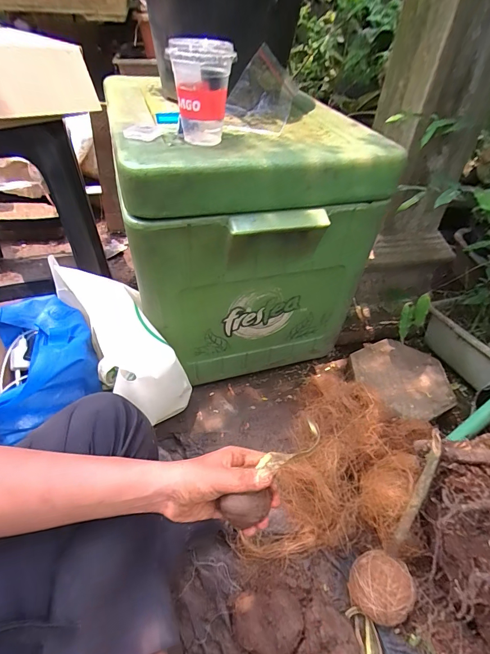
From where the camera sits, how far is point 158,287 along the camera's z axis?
1.928 ft

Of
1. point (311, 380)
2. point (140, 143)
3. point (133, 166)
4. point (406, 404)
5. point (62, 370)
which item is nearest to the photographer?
point (133, 166)

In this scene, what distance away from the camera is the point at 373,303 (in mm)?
920

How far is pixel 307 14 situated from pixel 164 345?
4.170 feet

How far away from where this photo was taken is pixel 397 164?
1.813 feet

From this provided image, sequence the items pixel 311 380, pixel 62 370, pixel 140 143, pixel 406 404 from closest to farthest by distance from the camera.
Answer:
pixel 140 143, pixel 62 370, pixel 406 404, pixel 311 380

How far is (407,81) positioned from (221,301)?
1.858 ft

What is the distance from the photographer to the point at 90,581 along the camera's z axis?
0.390 metres

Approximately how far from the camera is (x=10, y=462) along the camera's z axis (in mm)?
361

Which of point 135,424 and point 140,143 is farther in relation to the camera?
point 140,143

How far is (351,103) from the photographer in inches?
61.50

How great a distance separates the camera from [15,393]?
538 mm

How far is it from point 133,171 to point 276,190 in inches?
7.66

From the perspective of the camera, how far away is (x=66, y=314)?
27.58 inches

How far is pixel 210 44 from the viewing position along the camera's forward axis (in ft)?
1.498

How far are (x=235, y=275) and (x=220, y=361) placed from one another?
0.722 ft

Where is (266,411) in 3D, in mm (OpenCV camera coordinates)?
(46, 181, 772)

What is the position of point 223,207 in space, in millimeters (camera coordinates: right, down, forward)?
(-30, -169, 508)

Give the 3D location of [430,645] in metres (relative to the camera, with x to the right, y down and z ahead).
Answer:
(0.260, 0.444, 0.502)

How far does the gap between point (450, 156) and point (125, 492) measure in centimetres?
85.0

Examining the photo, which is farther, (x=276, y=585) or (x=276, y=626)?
(x=276, y=585)

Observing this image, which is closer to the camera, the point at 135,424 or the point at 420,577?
the point at 135,424

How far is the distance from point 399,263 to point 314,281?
12.08 inches
